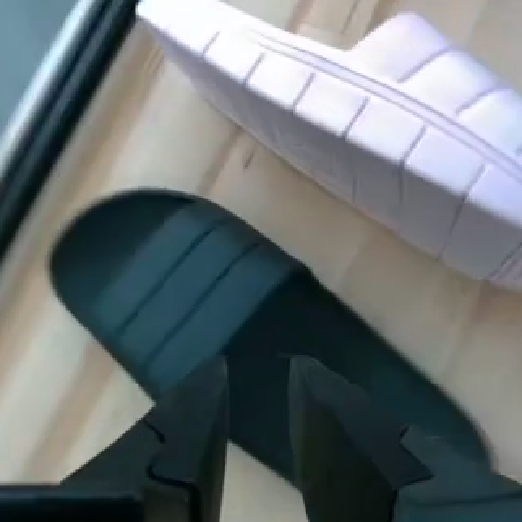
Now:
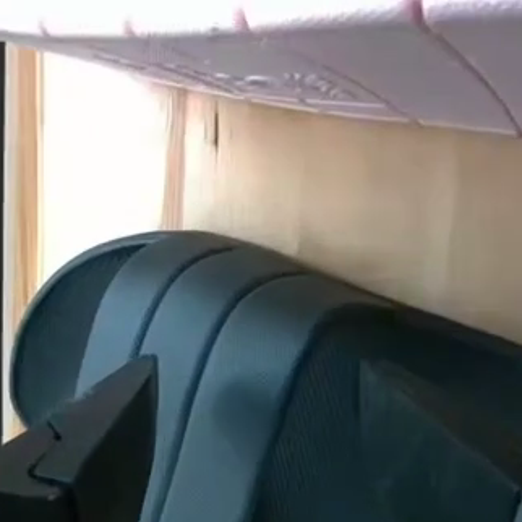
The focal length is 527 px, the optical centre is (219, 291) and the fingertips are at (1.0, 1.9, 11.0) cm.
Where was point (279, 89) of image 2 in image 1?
[310, 160]
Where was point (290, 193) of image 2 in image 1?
[278, 210]
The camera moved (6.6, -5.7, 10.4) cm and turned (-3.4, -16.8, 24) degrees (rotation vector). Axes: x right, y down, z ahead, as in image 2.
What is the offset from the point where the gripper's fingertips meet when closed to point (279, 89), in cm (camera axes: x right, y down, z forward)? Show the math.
Match in image 1: (310, 160)
Lens distortion: small
Without the rotation = (310, 160) rotated by (3.4, 16.8, -24) degrees = (403, 52)
Parallax in x = 403 - 279 = 124 px
Pixels from centre = 403 - 219 = 184 px
Depth = (focal length * move right - pixels from centre * move ahead) / parallax = (527 * 6.6 - 184 * 10.4) / 124 = (3478.2 - 1913.6) / 124 = 1564.6 / 124 = 12.6 cm
Right of the camera = (x - centre x) * depth / focal length = (279 - 219) * 12.6 / 527 = 1.4 cm
Down from the camera = (y - centre y) * depth / focal length = (89 - 291) * 12.6 / 527 = -4.8 cm
From the fingertips = (right, down, depth) - fingertips = (1.4, -4.8, 12.6) - (1.0, 1.9, 11.0) = (0.4, -6.7, 1.6) cm
Between the fingers? no
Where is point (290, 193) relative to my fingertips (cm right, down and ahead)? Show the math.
Match in image 1: (278, 210)
Lens distortion: small
Without the rotation = (278, 210) rotated by (3.4, 16.8, -24) degrees = (392, 119)
Parallax in x = 392 - 290 = 102 px
Pixels from centre = 392 - 219 = 173 px
Depth = (focal length * move right - pixels from centre * move ahead) / parallax = (527 * 6.6 - 173 * 10.4) / 102 = (3478.2 - 1799.2) / 102 = 1679 / 102 = 16.5 cm
Right of the camera = (x - centre x) * depth / focal length = (290 - 219) * 16.5 / 527 = 2.2 cm
Down from the camera = (y - centre y) * depth / focal length = (193 - 291) * 16.5 / 527 = -3.1 cm
From the fingertips = (right, down, depth) - fingertips = (2.2, -3.1, 16.5) - (1.0, 1.9, 11.0) = (1.2, -5.0, 5.5) cm
Between the fingers? no
